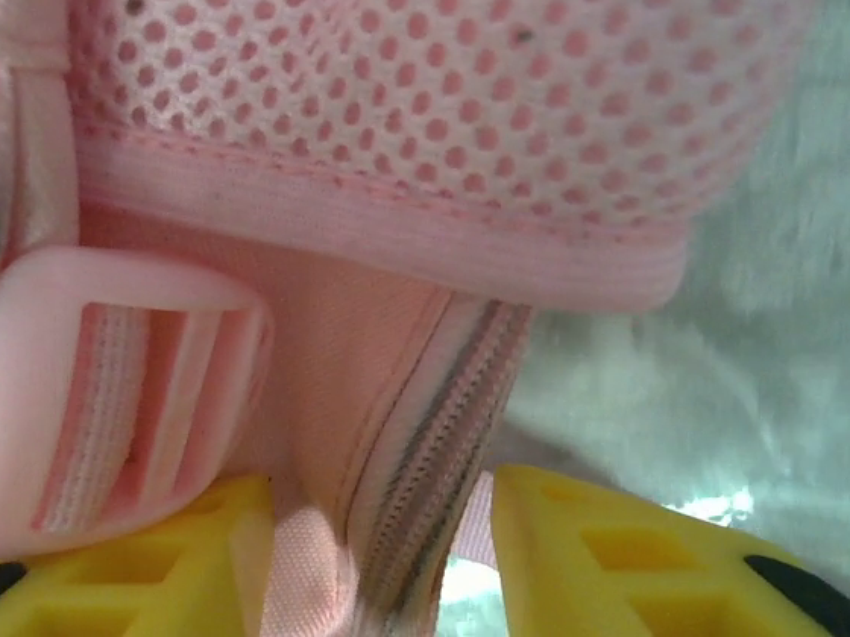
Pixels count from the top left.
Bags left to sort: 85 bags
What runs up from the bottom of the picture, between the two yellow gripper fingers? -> A zipper
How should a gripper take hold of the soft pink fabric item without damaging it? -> Grip gently, avoid snagging the mesh
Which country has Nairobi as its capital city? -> Nairobi is the capital of Kenya.
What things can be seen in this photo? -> Pink mesh and fabric, buckle, zipper, yellow gripper fingers
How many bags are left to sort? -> 85 bags
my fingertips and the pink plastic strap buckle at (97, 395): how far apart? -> It measures 0.047 metres.
